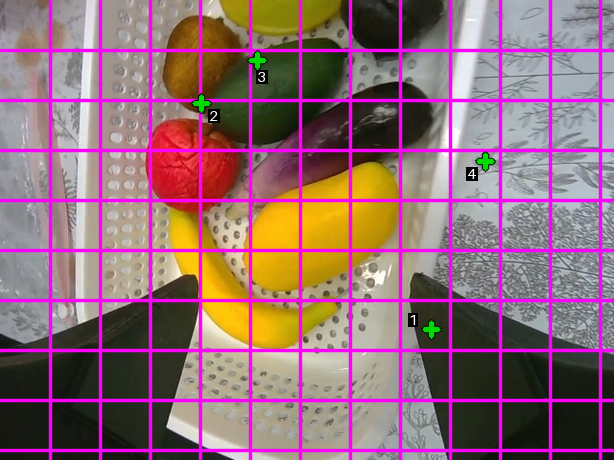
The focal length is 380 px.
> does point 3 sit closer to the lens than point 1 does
No
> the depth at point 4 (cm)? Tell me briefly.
Maybe 24.6 cm.
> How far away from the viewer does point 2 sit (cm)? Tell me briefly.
Roughly 27.6 cm from the viewpoint.
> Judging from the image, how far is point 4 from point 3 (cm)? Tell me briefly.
Estimated: 16.2 cm.
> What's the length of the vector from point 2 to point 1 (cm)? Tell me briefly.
roughly 23.2 cm
